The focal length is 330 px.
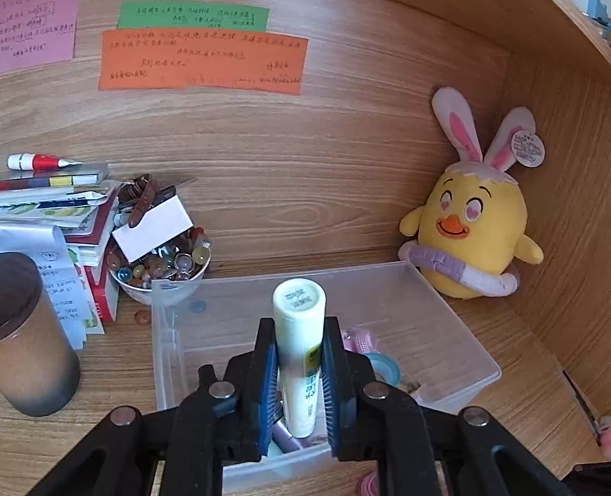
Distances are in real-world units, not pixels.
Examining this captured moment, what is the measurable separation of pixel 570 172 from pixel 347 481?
43.1 centimetres

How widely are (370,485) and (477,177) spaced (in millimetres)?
352

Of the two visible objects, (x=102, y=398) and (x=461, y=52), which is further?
(x=461, y=52)

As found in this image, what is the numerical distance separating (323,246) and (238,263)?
119 millimetres

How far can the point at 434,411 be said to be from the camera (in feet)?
0.238

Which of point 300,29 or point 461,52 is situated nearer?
point 300,29

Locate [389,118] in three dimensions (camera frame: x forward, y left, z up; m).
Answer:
(0.374, -0.105, 0.161)

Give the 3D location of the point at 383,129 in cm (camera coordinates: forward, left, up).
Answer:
(38.0, -9.8, 14.8)

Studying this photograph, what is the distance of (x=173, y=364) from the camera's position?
0.835ft

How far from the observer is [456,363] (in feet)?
0.890

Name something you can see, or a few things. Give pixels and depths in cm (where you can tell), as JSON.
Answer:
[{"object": "clear plastic storage bin", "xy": [458, 327]}, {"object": "pale green-white cylindrical plastic tube", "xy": [299, 354], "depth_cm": 10.4}]

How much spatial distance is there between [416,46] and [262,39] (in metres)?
0.189

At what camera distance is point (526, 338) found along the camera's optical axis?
1.202ft

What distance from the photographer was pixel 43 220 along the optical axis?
173 millimetres

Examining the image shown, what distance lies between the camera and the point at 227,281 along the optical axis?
0.267 m

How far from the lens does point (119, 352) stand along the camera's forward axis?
260 millimetres

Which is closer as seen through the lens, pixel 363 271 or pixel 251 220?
pixel 363 271

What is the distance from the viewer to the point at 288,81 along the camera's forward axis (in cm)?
31.0
